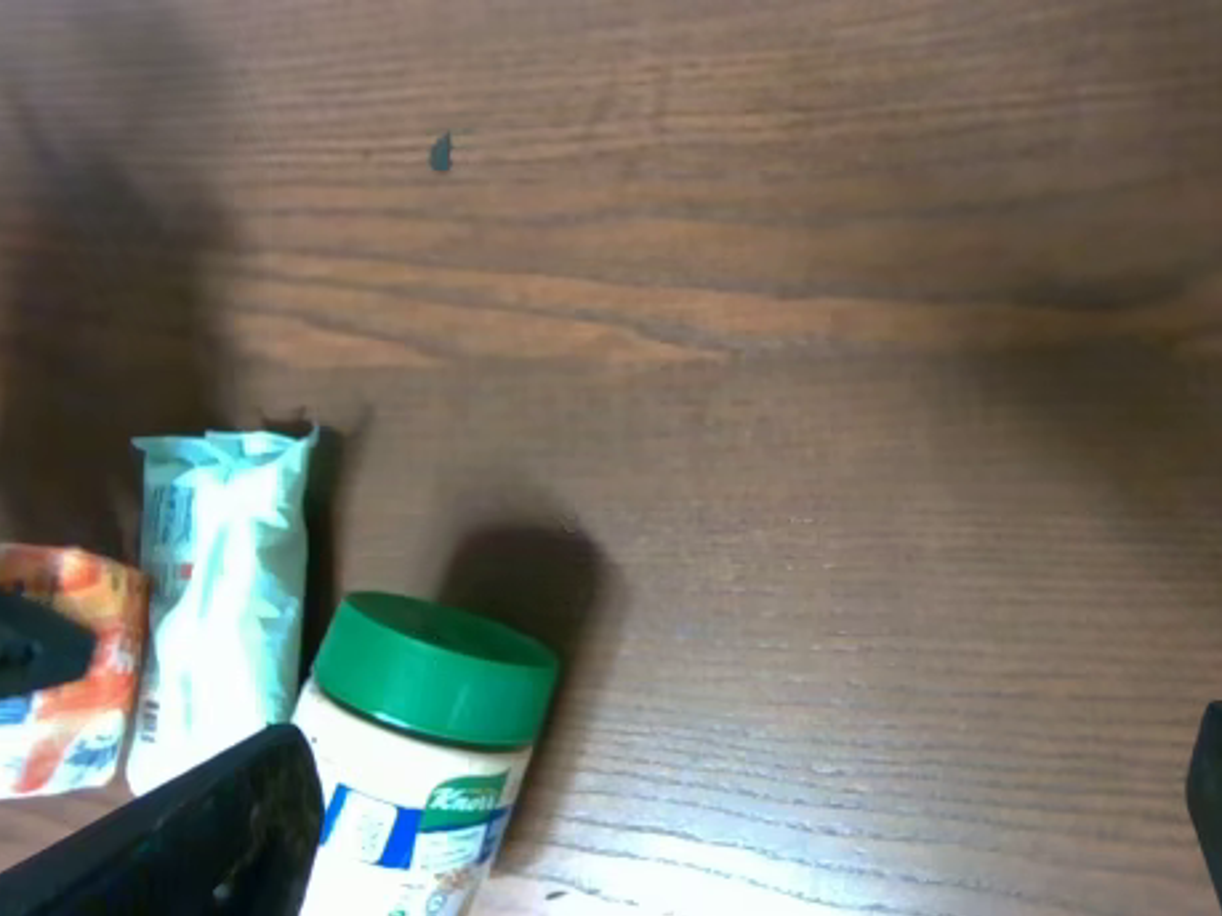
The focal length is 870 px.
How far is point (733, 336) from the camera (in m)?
0.290
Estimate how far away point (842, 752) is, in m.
0.261
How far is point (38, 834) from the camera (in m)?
0.316
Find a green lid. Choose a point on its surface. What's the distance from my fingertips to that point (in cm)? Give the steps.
Where the fingertips would meet: at (735, 793), depth ≈ 9.5 cm
Green lid: at (421, 664), depth ≈ 22.5 cm
Forward = object depth − fingertip depth = 22.5 − 9.5 = 13.0 cm
Right of the fingertips ≈ -8.2 cm
Down from the fingertips ≈ 1.4 cm
Straight-line distance = √(forward² + right² + down²) = √(13.0² + (-8.2)² + 1.4²) = 15.4 cm
